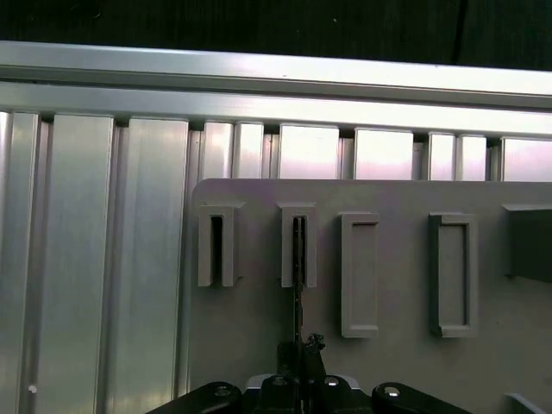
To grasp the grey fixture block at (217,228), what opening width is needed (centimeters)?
About 1.7 cm.

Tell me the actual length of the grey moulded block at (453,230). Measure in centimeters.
About 5.9 cm.

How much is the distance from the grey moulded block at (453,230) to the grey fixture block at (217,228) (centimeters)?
About 11.3 cm.

